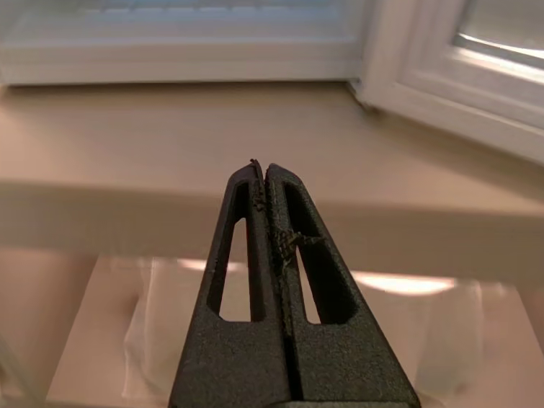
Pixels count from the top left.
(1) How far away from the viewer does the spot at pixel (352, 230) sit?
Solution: 0.378 m
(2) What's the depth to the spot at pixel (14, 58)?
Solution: 0.402 m
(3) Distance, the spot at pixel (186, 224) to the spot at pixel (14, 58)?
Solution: 0.222 m
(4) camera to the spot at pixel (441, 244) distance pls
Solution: 0.389 m
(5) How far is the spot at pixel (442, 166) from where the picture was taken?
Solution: 0.393 m
